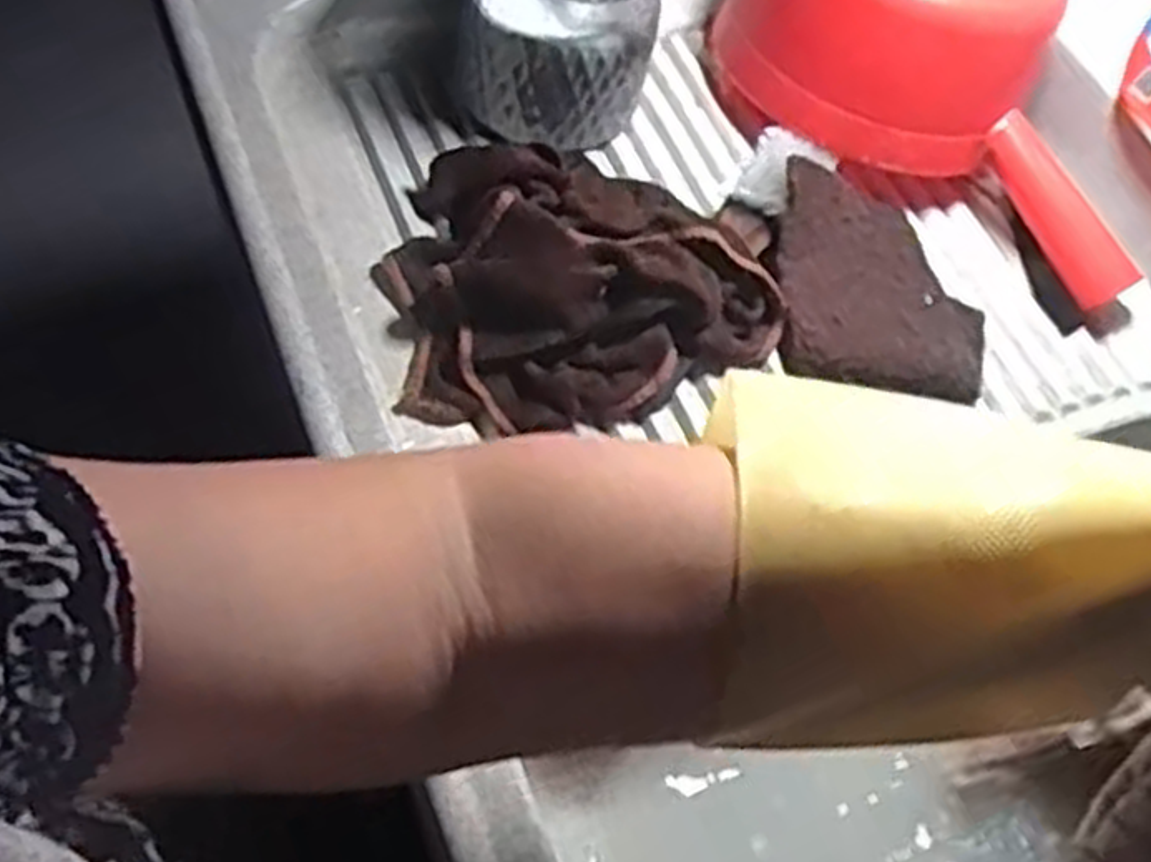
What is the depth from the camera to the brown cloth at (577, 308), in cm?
57.1
